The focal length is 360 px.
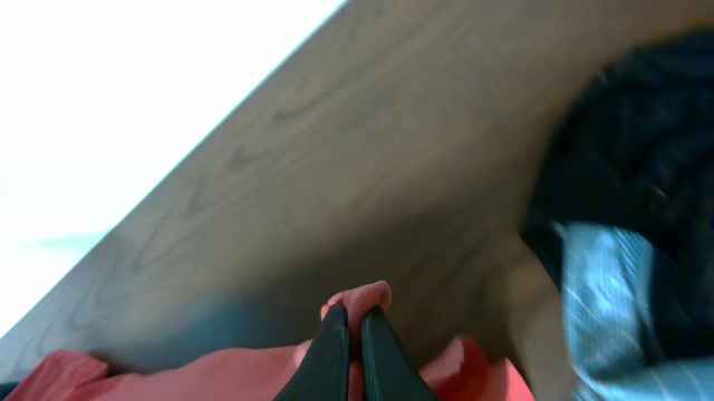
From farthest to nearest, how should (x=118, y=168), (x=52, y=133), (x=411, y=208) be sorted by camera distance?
1. (x=118, y=168)
2. (x=52, y=133)
3. (x=411, y=208)

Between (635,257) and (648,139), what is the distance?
6.5cm

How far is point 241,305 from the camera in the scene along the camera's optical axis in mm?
355

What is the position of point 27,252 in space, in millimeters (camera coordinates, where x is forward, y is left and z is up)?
(555, 506, -83)

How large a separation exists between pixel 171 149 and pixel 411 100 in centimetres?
34.7

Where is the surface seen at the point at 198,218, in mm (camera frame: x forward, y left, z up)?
(445, 192, -25)

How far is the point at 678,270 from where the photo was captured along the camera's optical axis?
0.163 m

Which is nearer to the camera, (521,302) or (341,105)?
(521,302)

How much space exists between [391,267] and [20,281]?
0.687 metres

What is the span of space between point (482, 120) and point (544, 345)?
6.05 inches

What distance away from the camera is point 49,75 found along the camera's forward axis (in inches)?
14.15

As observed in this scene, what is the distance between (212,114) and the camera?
46.5 cm

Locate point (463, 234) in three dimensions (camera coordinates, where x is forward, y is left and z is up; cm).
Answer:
(24.8, -7.5, -2.5)

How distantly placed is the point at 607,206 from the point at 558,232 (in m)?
0.030

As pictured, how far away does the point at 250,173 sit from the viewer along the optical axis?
1.343 feet

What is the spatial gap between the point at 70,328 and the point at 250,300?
0.423m

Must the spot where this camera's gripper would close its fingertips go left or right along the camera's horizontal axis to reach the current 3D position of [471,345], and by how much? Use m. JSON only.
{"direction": "right", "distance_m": 0.073}

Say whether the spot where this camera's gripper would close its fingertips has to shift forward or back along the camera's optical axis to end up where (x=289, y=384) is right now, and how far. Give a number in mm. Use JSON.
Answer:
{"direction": "back", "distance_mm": 37}

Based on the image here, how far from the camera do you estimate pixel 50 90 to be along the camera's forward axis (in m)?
0.372

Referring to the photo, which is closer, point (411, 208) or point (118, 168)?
point (411, 208)

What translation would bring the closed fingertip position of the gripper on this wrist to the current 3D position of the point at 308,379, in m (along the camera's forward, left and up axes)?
(-0.036, 0.007, 0.005)

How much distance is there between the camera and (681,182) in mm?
177

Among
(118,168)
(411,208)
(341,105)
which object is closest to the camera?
(411,208)

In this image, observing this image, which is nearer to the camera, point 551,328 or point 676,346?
point 676,346

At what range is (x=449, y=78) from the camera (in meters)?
0.292

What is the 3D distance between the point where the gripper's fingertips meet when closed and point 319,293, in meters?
0.216

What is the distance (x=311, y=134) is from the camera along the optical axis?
36.8cm
